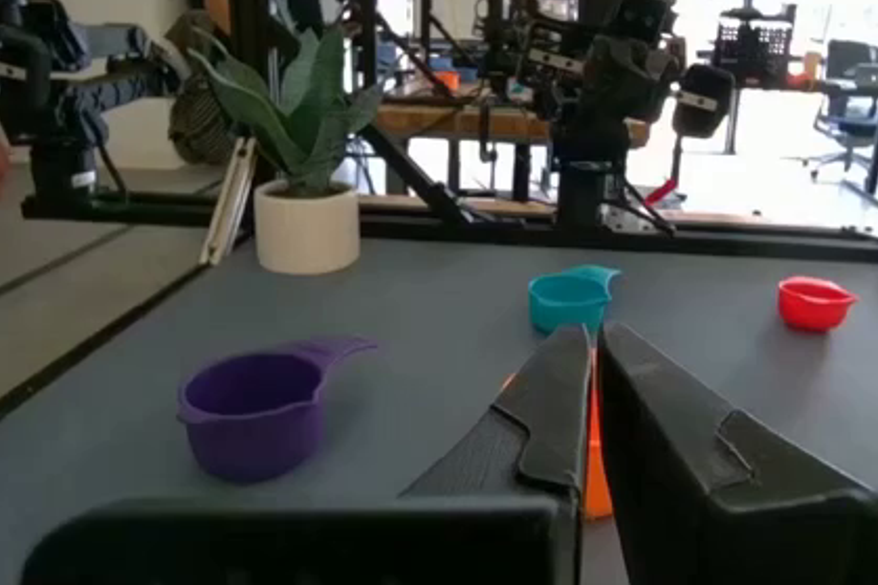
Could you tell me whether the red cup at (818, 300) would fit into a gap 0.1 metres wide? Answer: yes
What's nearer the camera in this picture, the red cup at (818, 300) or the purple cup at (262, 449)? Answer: the purple cup
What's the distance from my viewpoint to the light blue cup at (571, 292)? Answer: 0.579 metres
